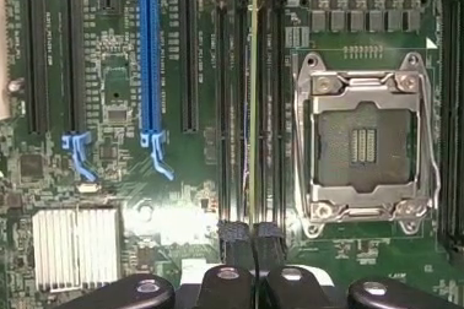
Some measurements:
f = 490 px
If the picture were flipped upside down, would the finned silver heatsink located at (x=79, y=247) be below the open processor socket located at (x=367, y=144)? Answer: No
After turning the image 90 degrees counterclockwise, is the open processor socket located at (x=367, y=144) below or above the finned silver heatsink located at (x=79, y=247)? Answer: Above
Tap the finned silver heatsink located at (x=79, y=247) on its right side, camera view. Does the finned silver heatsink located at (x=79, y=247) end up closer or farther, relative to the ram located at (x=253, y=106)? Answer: Farther
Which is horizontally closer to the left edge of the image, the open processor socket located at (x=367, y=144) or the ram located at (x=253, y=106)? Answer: The ram
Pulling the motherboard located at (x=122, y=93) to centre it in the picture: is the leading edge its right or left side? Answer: Right
